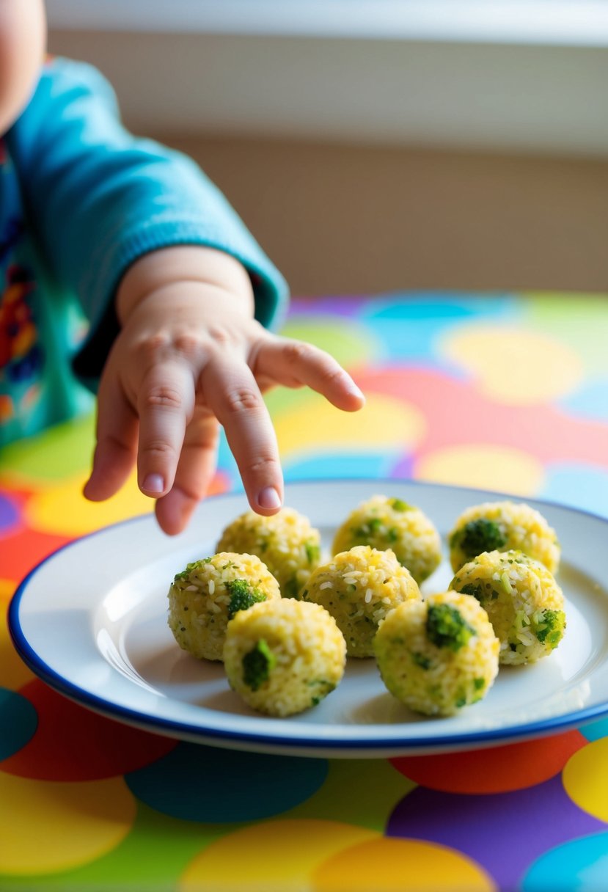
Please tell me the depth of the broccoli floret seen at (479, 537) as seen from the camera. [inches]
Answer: About 21.6 inches from the camera.
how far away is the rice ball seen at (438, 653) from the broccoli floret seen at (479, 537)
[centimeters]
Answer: Roughly 9.1 centimeters.
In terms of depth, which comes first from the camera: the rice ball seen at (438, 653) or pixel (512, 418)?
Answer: The rice ball seen at (438, 653) is nearer.
